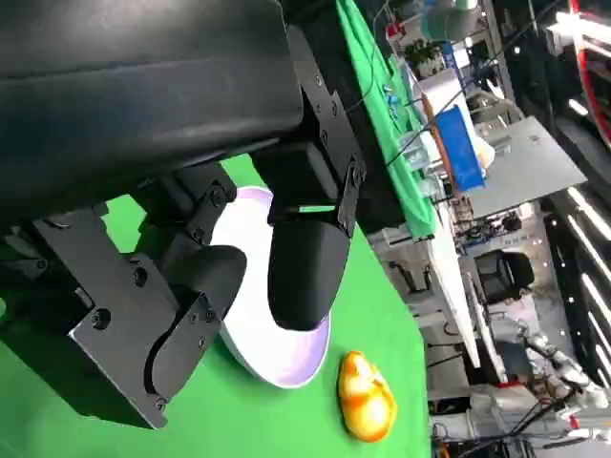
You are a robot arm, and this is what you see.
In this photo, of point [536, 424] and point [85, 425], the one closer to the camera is point [85, 425].
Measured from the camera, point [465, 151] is 1028 mm away.
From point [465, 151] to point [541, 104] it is 4445 mm.
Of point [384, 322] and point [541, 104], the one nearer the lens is point [384, 322].
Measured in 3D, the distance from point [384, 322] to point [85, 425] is 544 mm.
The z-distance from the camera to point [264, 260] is 387 mm.
